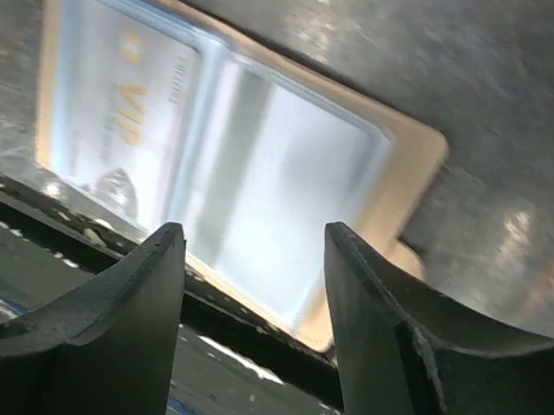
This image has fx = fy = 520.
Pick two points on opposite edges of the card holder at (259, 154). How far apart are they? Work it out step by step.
True size: about 17.2 cm
Edges: (40, 69), (420, 263)
Size in pixels = sqrt((420 - 40)^2 + (263 - 69)^2) = 427 px
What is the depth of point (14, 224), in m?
0.292
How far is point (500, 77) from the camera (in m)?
0.140
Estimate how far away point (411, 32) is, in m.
0.147
